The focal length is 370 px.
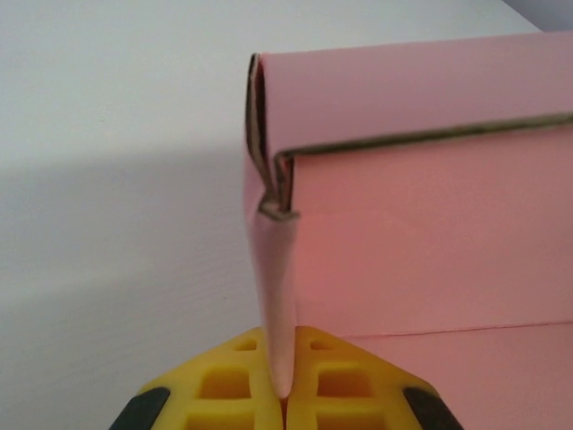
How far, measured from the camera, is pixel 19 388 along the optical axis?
0.136 metres

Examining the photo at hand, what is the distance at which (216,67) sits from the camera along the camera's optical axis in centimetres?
27.8

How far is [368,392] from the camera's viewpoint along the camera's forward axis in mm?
66

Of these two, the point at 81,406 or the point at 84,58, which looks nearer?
the point at 81,406

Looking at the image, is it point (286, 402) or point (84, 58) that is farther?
point (84, 58)

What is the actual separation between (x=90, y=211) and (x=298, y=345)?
15.0cm

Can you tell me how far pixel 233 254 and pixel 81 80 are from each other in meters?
0.156

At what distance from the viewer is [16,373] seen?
0.139 meters

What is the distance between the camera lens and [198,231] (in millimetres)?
194

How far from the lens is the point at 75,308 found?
0.515ft

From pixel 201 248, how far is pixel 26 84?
0.154 meters

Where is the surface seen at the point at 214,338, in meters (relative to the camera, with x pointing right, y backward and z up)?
(-0.033, -0.165, -0.056)

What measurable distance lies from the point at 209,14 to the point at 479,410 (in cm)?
34.0

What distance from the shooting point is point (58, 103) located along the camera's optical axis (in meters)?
0.218

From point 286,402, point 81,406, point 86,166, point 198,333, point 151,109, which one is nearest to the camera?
point 286,402

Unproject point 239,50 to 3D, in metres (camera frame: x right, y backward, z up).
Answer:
(-0.039, -0.299, 0.136)

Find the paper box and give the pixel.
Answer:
[429, 241]

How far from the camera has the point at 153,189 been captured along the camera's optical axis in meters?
0.202
